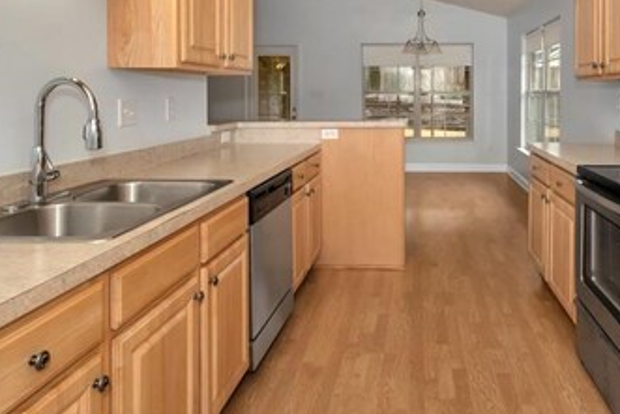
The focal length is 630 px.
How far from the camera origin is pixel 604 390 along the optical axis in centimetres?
231

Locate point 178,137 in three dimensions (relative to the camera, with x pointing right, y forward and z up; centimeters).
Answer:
(-64, 330, 36)

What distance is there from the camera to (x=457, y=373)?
2707mm

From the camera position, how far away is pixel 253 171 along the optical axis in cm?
266

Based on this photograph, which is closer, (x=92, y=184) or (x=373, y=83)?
(x=92, y=184)

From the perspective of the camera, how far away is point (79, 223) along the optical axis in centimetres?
210

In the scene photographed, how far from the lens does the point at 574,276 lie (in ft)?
9.02

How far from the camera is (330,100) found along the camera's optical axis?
9.65m

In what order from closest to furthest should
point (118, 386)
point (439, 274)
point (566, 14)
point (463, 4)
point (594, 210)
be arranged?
point (118, 386)
point (594, 210)
point (439, 274)
point (566, 14)
point (463, 4)

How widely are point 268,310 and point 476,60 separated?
746 centimetres

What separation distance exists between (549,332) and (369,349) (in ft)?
2.98

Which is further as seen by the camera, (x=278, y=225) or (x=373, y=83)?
(x=373, y=83)

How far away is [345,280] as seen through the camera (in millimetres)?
4098

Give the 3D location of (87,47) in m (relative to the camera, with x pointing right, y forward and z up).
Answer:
(-0.81, 2.48, 0.60)

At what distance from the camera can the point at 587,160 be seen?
9.50ft

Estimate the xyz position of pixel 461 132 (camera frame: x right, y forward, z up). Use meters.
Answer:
(2.38, 9.55, 1.17)

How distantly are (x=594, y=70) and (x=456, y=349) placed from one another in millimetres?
1690

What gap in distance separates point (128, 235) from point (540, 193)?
2.66 meters

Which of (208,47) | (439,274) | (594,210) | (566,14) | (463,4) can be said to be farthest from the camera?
(463,4)

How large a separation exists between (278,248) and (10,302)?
1.90 metres

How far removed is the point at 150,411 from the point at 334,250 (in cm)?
270

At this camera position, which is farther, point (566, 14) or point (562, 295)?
point (566, 14)

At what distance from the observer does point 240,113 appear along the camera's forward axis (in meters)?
9.58
